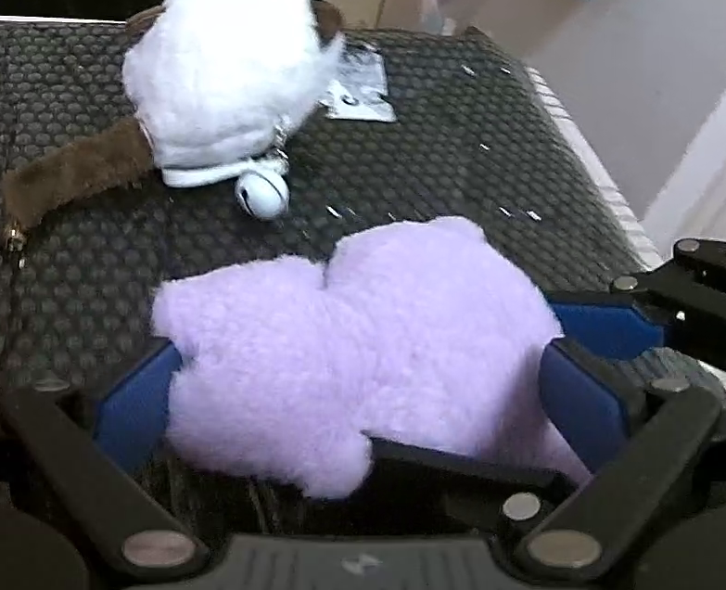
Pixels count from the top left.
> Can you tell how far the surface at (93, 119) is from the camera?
0.27m
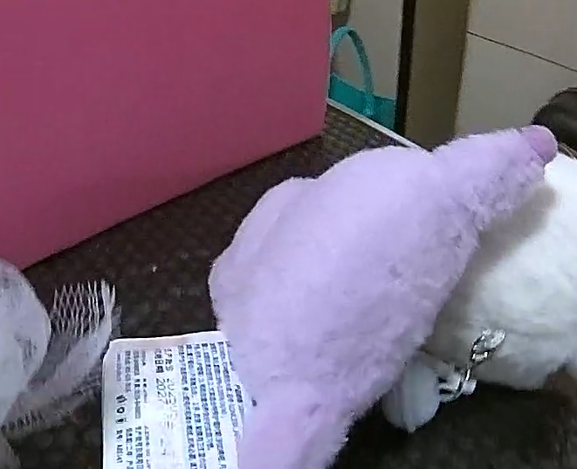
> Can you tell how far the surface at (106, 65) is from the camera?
0.22m
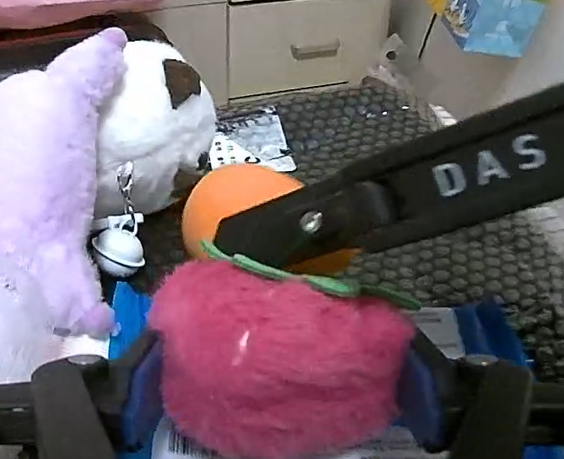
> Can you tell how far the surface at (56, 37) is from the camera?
0.80m
